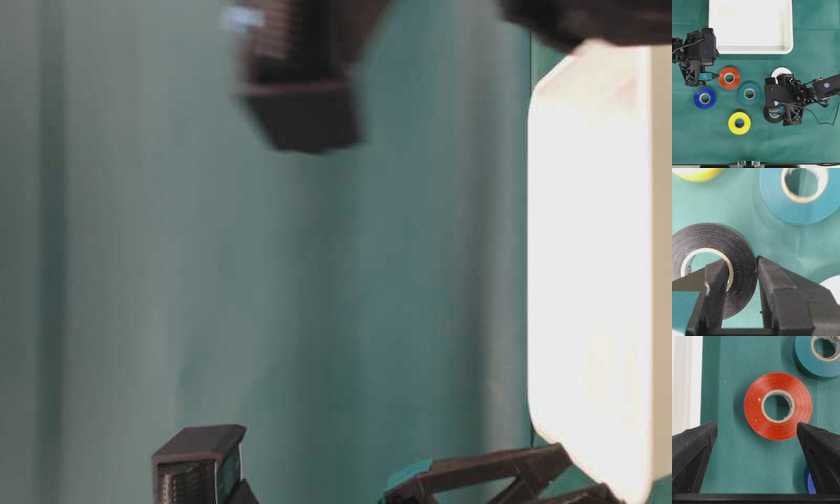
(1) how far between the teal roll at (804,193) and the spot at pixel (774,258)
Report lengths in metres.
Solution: 0.064 m.
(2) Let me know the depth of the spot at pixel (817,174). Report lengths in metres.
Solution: 0.197 m.
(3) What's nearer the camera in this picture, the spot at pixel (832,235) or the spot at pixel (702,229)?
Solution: The spot at pixel (702,229).
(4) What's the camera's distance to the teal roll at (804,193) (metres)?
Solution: 0.205 m.
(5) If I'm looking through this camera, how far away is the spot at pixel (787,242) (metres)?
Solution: 0.209 m.
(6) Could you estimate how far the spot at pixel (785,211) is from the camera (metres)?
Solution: 0.189 m.
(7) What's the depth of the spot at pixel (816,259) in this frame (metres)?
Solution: 0.209 m.
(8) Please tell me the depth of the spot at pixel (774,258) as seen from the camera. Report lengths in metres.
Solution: 0.211 m.
